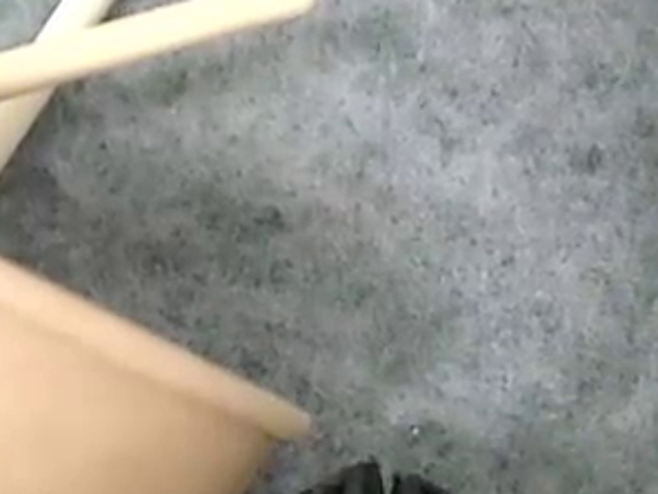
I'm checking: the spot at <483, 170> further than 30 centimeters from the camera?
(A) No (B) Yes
A
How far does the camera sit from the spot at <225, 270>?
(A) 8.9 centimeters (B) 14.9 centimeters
B
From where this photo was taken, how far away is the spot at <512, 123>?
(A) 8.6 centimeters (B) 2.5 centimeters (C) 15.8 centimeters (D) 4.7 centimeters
C
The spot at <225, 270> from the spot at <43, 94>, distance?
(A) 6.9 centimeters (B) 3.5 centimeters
B
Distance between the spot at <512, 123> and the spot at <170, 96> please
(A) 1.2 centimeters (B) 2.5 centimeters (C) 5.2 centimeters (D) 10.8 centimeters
C
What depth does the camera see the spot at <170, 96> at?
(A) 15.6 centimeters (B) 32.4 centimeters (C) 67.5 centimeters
A
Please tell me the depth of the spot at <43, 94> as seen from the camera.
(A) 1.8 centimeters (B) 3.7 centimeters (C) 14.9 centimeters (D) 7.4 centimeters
C
